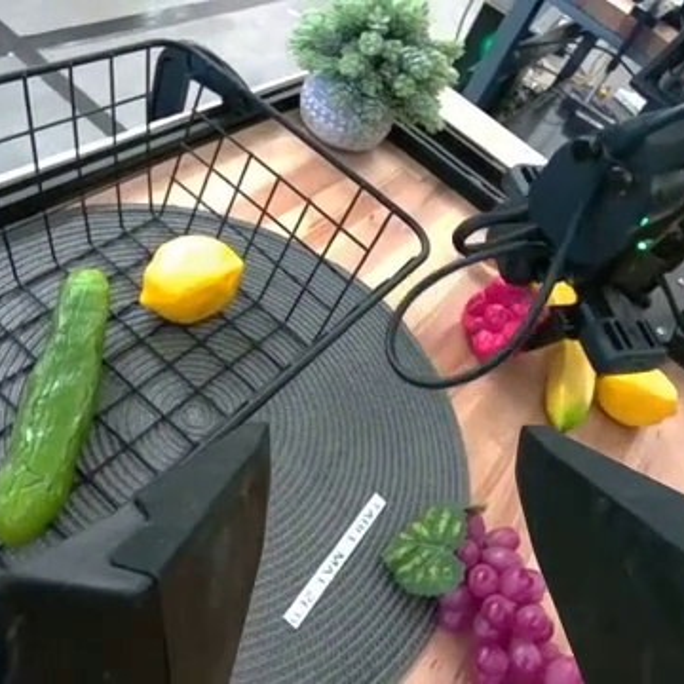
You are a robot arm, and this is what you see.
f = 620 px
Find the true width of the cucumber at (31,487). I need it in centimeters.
3.4 centimeters
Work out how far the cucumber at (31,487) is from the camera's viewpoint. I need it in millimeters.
286 millimeters
